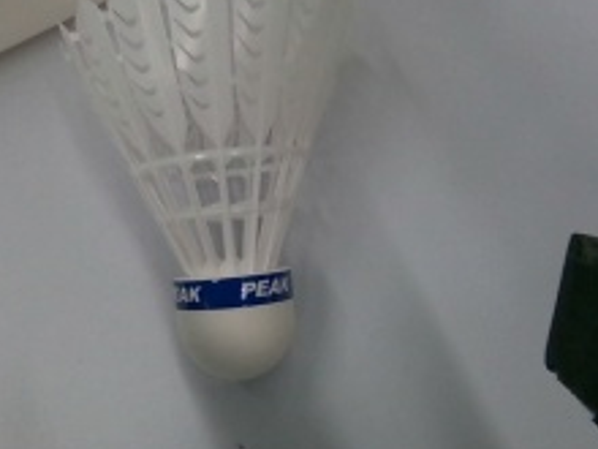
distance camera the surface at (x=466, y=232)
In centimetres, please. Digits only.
15.1

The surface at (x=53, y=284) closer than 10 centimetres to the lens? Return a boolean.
false

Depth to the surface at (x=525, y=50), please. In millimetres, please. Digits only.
163

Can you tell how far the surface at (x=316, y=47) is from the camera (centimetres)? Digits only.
12.8

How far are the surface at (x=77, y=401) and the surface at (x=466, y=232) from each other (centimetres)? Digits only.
10.3

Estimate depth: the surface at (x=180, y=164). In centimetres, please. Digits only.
12.4

